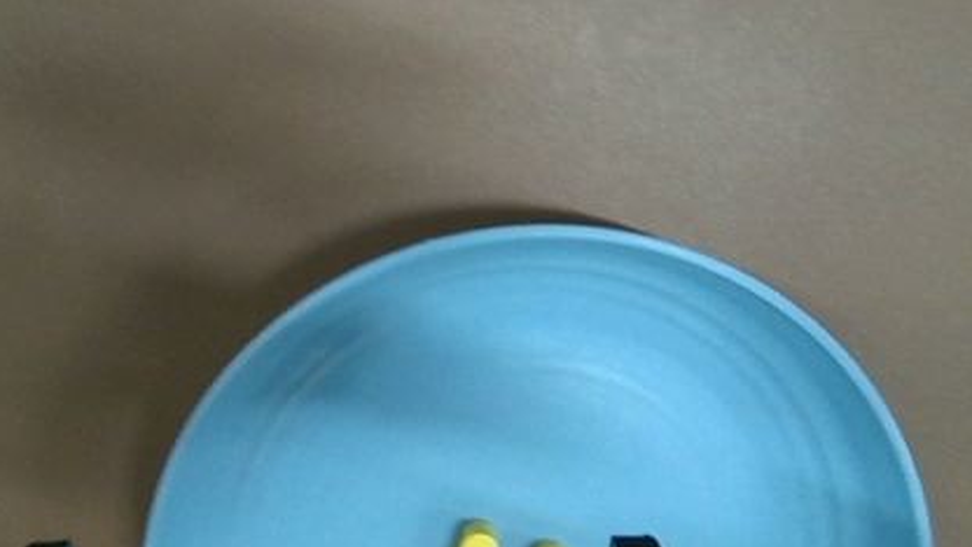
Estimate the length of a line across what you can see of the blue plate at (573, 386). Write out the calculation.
True size ≈ 18.6 cm
Opposite edges: (155, 502), (924, 502)
Size in the image = 924 − 155 = 769 px
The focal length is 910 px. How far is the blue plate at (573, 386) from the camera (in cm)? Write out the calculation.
Distance from the camera = focal length × true size / size in the image = 910 × 18.6 / 769 = 22.0 cm
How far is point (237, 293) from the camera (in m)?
0.235
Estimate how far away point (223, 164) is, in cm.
23.0
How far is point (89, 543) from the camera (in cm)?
24.7
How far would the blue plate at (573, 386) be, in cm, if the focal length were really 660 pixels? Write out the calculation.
Distance from the camera = focal length × true size / size in the image = 660 × 18.6 / 769 = 16.0 cm
